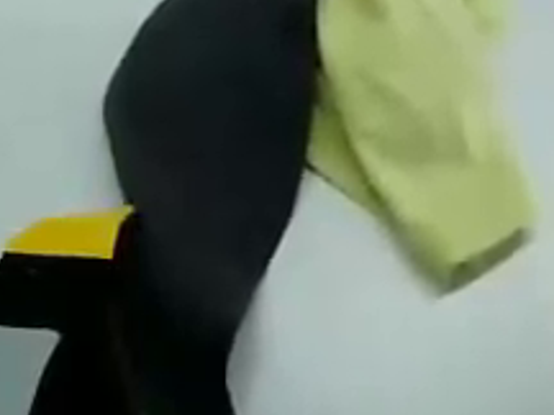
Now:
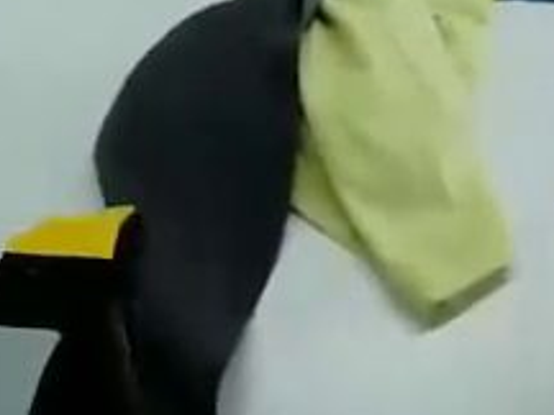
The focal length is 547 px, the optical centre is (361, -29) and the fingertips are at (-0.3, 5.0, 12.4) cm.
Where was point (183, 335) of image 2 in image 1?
[190, 307]
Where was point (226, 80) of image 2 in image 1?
[240, 35]
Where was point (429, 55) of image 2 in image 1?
[449, 9]
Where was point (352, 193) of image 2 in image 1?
[369, 146]
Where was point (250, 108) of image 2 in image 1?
[264, 61]
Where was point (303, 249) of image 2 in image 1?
[318, 207]
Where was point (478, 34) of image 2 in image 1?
out of view
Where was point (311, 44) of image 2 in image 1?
out of view
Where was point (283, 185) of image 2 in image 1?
[298, 140]
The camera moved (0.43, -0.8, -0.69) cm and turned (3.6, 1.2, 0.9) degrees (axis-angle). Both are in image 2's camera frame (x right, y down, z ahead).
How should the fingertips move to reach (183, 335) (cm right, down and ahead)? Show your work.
Match in image 1: (190, 307)
Lens distortion: too large to triangulate
Depth: about 14.9 cm
Right of the camera: about -6.1 cm
Down from the camera: about 12.5 cm
From the fingertips = (right, down, depth) - fingertips = (-6.1, 12.5, 14.9) - (-0.3, 5.0, 12.4) = (-5.8, 7.5, 2.5) cm
Between the fingers? no
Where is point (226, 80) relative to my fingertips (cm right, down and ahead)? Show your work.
Match in image 1: (240, 35)
Lens distortion: too large to triangulate
Depth: about 27.7 cm
Right of the camera: about -7.1 cm
Down from the camera: about 5.7 cm
From the fingertips = (right, down, depth) - fingertips = (-7.1, 5.7, 27.7) - (-0.3, 5.0, 12.4) = (-6.8, 0.7, 15.3) cm
Between the fingers? no
